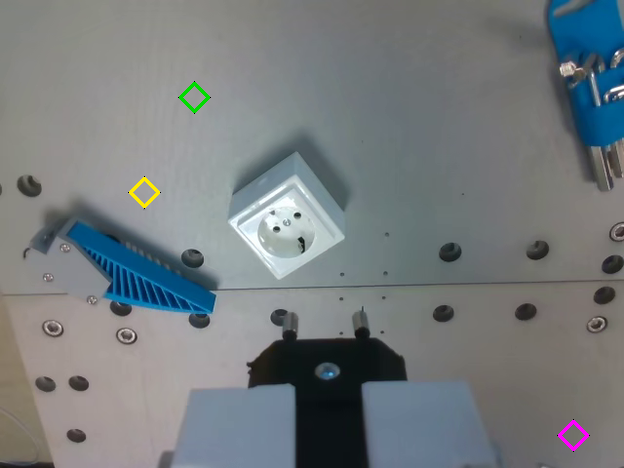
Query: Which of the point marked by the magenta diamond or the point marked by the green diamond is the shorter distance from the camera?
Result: The point marked by the green diamond.
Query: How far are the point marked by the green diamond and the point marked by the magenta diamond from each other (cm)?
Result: 47.6 cm.
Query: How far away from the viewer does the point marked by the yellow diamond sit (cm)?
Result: 45.3 cm.
